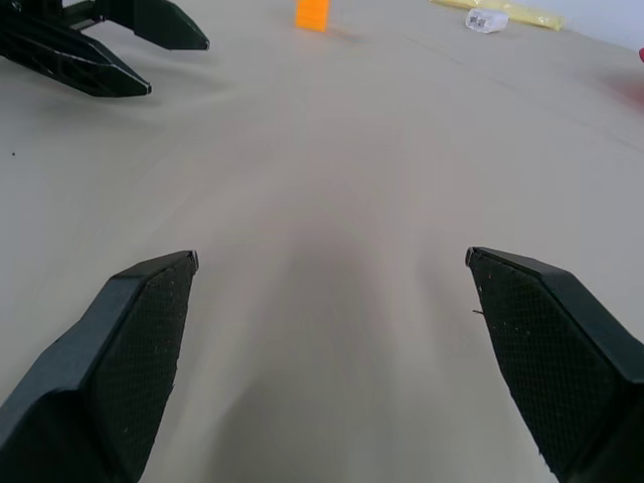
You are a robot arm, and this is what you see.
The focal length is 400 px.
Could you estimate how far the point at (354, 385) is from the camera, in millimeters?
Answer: 106 mm
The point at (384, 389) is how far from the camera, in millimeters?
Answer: 106 mm
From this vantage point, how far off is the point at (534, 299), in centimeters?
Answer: 7.4 cm
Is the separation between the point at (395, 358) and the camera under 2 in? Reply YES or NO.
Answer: NO
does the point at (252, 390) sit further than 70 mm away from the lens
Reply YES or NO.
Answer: YES
